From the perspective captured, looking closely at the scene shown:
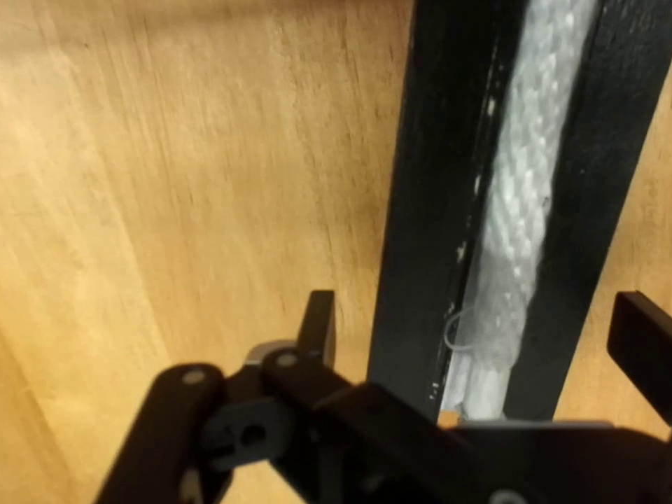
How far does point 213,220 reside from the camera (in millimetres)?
223

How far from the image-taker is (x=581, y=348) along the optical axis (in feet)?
0.753

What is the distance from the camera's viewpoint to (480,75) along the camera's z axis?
0.425ft

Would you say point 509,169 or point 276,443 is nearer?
point 276,443

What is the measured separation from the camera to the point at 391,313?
0.542 ft

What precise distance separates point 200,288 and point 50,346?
0.086 m

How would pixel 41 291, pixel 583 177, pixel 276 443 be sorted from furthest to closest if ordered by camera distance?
pixel 41 291
pixel 583 177
pixel 276 443

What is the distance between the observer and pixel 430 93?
0.134m

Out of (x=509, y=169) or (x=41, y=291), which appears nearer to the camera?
(x=509, y=169)

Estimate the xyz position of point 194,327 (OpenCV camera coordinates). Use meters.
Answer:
(-0.066, 0.036, 0.248)

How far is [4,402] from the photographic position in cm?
28.2

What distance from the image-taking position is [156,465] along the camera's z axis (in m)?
0.086

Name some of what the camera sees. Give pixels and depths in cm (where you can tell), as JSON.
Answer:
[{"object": "bar", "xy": [438, 176], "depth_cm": 14.3}, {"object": "rope", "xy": [525, 167]}]

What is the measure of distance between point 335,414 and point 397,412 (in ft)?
0.035

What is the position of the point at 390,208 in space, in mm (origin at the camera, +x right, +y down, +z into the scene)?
(16, -13, 151)

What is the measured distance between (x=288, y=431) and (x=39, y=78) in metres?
0.173

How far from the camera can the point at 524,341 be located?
0.515 ft

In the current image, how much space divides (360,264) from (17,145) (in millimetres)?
147
